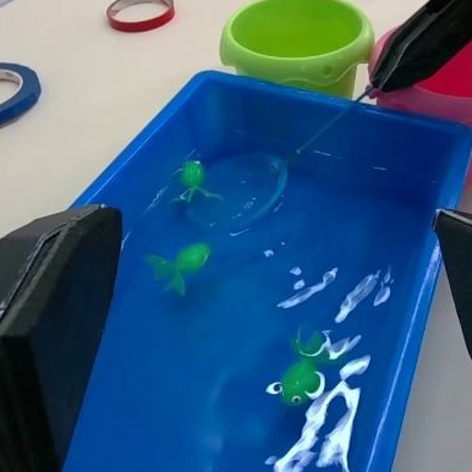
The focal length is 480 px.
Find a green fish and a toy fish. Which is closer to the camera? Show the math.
Green fish: at (193, 254), depth ≈ 28.5 cm
Toy fish: at (302, 383), depth ≈ 22.5 cm
Depths: 22.5 < 28.5
Closer to the camera: toy fish
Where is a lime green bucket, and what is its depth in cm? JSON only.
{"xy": [306, 40], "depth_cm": 35.9}
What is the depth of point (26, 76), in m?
0.461
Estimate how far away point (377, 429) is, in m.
0.161
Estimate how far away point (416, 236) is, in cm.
28.0
